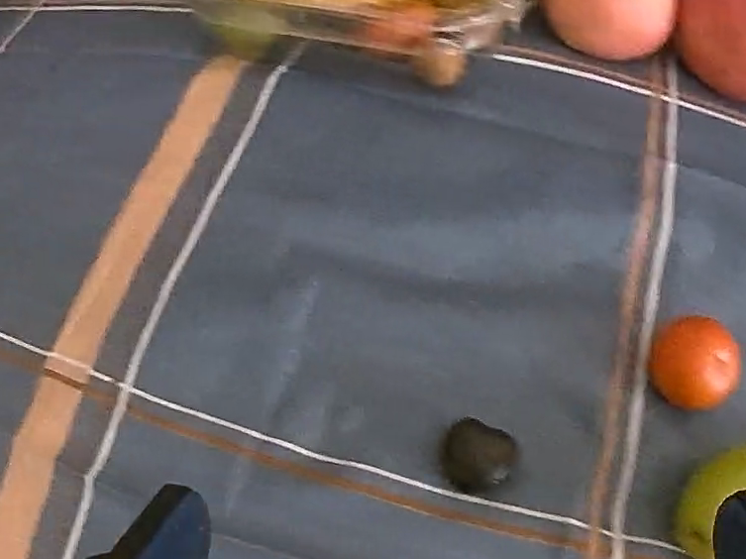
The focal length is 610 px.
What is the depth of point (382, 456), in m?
0.22
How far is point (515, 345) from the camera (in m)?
0.24
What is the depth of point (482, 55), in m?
0.30
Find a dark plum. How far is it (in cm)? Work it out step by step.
Position in the image: (479, 454)
Edge pixels: (440, 443), (511, 474)
Apparent span = sqrt((511 - 440)^2 + (474 - 443)^2) = 77 px
Physical span ≈ 2.7 cm
Distance = focal length * physical span / apparent span = 610 * 2.7 / 77 = 21.4 cm
